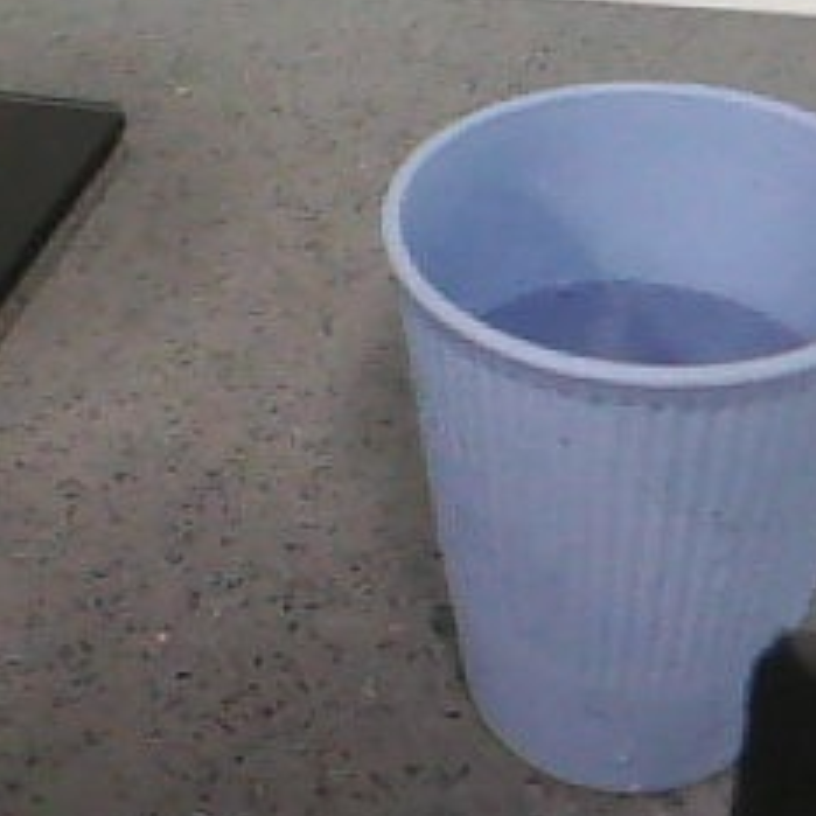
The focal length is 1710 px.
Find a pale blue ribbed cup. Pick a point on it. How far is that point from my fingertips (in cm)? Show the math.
Where the fingertips would meet: at (244, 765), depth ≈ 11.7 cm
Pale blue ribbed cup: at (635, 513), depth ≈ 25.5 cm
Ahead = object depth − fingertip depth = 25.5 − 11.7 = 13.8 cm
Right of the fingertips ≈ 5.9 cm
Down from the fingertips ≈ 0.0 cm
Straight-line distance = √(ahead² + right² + down²) = √(13.8² + 5.9² + 0.0²) = 15.0 cm
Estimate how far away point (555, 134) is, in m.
0.30
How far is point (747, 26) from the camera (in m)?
0.53
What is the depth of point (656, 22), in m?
0.53
